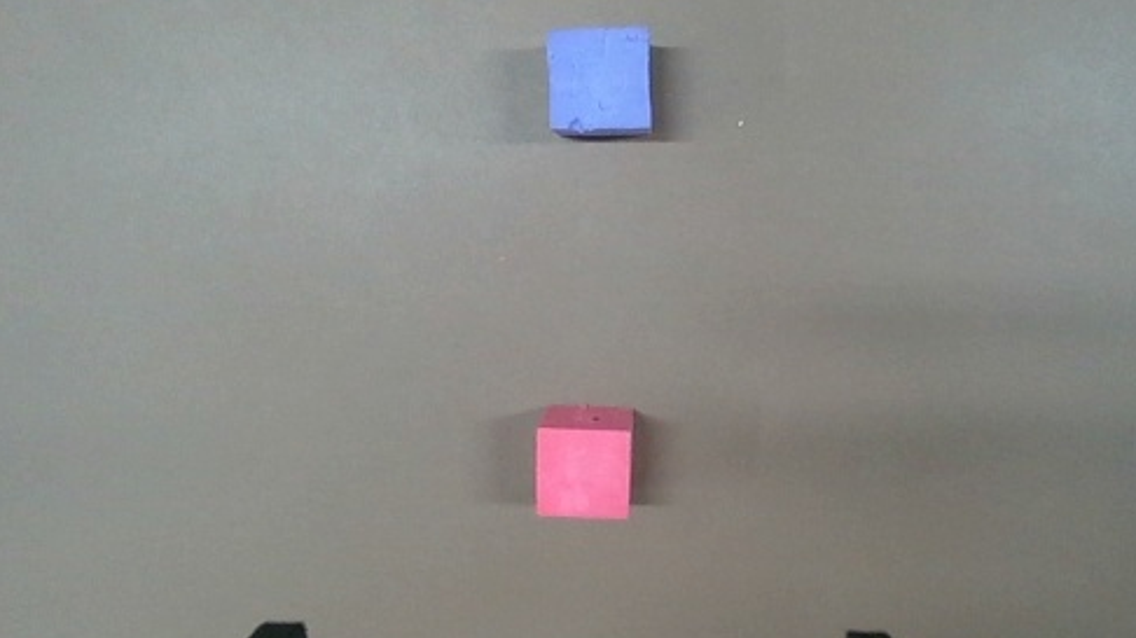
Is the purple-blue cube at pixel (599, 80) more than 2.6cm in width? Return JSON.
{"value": true}
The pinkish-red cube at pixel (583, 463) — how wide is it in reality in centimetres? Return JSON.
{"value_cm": 6}
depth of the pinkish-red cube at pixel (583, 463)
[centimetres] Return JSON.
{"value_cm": 58}
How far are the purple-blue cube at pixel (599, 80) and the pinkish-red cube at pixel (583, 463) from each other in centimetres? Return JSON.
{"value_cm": 24}
